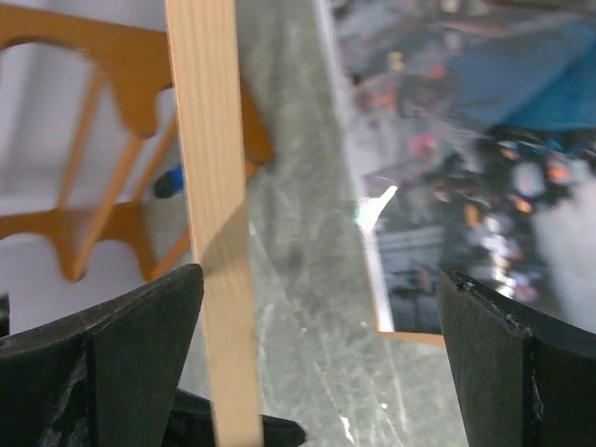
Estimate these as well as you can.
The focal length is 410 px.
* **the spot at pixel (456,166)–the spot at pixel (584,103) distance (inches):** 4.1
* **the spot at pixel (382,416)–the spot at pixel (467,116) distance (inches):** 13.3
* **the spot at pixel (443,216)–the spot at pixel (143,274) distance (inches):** 26.9
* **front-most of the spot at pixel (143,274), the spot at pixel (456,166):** spot at pixel (456,166)
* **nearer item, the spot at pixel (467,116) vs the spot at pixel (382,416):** spot at pixel (467,116)
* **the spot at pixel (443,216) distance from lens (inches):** 13.8
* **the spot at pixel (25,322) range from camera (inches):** 34.0
